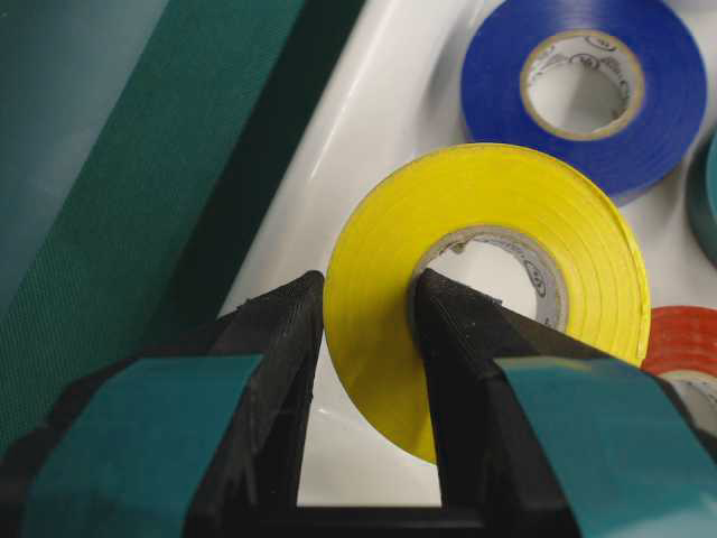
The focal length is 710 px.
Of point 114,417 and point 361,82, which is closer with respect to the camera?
point 114,417

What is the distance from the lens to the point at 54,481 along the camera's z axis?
0.256 ft

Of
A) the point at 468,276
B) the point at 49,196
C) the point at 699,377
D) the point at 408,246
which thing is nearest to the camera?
the point at 408,246

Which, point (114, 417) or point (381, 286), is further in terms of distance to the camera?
point (381, 286)

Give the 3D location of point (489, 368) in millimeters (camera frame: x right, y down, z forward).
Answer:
(20, 15, 101)

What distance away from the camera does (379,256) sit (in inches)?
5.87

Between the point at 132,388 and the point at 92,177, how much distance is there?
18.2cm

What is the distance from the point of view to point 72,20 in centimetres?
26.0

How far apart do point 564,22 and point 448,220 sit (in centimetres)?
11.7

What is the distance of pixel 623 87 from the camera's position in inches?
8.92

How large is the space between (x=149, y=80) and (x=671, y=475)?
23.5 cm

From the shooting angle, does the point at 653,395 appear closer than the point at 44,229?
Yes

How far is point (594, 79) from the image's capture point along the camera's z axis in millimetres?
236

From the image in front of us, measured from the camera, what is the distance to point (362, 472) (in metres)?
0.221

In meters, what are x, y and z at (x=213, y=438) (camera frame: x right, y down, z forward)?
(-0.017, 0.022, 0.090)

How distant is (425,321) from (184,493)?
63mm

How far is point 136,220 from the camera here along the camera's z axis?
255 millimetres

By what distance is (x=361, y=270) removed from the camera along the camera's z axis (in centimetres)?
14.9

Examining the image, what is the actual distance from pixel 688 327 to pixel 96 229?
0.644ft

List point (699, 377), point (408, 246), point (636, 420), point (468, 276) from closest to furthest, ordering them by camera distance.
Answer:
point (636, 420)
point (408, 246)
point (699, 377)
point (468, 276)

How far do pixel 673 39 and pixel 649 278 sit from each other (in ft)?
0.245

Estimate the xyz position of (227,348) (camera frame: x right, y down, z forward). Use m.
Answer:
(-0.019, 0.013, 0.112)

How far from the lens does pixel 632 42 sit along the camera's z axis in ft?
0.738
